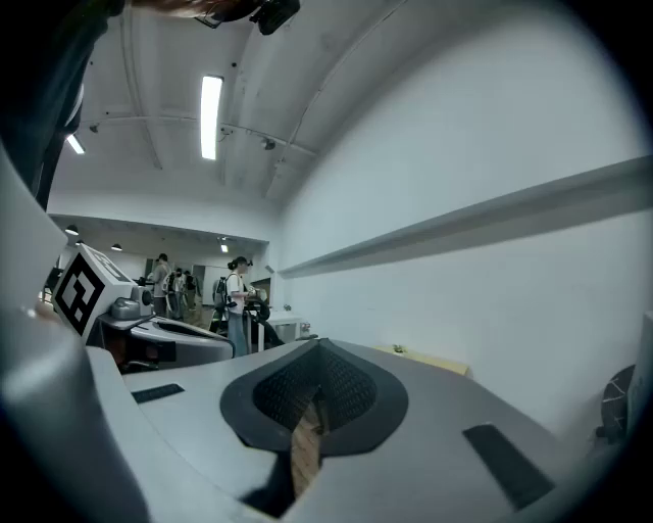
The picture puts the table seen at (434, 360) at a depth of 2.2 ft.
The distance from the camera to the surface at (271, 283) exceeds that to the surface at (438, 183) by 8.1 ft.
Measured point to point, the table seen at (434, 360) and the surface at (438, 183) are 3.2 ft apart.
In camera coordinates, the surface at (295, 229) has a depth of 7.8 ft.
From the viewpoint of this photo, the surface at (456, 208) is 2.0 ft away.
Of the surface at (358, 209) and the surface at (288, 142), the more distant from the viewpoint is the surface at (288, 142).
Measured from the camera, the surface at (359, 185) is 4.0 ft away.
